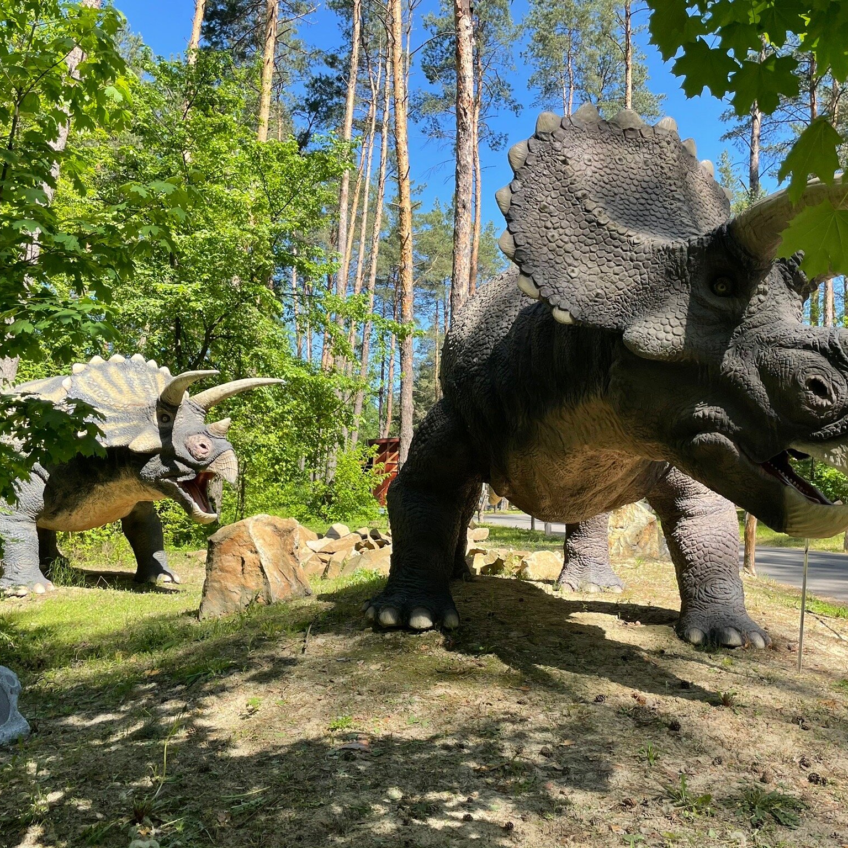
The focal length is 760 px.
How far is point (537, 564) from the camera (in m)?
6.773
